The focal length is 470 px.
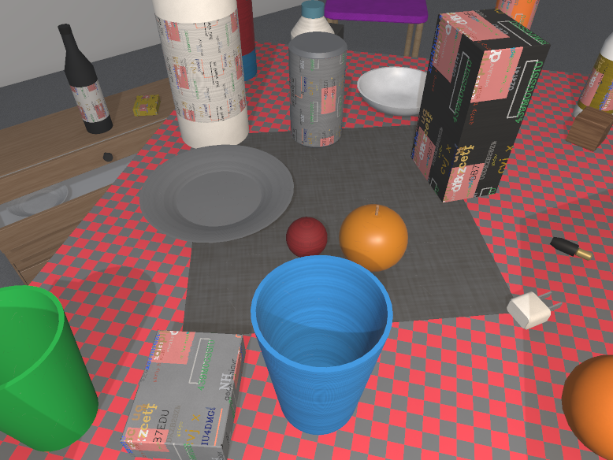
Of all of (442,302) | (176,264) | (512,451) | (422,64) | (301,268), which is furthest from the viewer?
(422,64)

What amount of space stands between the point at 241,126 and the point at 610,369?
1.483ft

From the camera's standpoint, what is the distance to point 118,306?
16.25 inches

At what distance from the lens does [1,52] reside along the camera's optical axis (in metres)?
2.35

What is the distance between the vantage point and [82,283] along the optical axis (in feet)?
1.41

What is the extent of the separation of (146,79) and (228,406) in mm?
2494

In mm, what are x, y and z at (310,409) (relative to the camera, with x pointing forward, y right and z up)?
(293, 2, -113)

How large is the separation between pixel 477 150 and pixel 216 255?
0.28 m

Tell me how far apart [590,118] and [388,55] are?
335 mm

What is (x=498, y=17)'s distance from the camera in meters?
0.45

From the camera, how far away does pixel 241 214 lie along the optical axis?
491mm

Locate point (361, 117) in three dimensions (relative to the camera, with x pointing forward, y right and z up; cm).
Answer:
(63.8, 7.5, 15.4)

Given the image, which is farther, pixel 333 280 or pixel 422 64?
pixel 422 64

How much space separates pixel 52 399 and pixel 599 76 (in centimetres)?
67.9

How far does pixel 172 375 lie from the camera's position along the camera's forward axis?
1.098 feet

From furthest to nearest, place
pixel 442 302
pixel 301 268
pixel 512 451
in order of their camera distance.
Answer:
pixel 442 302, pixel 512 451, pixel 301 268

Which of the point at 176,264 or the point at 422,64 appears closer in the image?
the point at 176,264

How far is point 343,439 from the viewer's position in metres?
0.33

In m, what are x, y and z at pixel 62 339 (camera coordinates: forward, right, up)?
(0.274, -0.144, -0.065)

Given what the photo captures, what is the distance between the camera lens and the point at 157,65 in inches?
102.87

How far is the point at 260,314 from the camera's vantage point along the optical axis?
0.28 metres

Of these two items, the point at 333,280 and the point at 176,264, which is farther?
the point at 176,264

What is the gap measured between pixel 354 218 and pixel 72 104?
7.621ft
